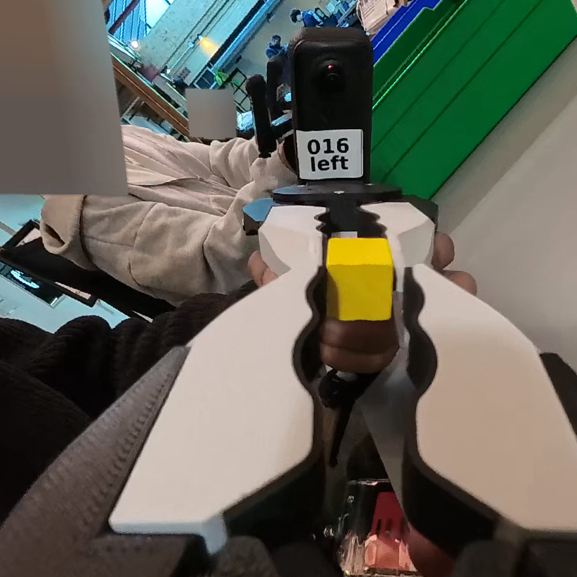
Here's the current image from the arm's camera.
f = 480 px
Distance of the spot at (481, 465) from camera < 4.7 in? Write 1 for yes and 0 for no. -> 1
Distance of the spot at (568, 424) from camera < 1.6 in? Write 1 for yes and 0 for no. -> 0
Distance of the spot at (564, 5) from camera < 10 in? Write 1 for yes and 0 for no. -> 0
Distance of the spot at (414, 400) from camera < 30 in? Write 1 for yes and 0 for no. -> 1
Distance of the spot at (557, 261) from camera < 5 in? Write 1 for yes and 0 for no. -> 0
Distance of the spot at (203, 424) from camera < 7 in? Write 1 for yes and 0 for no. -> 1
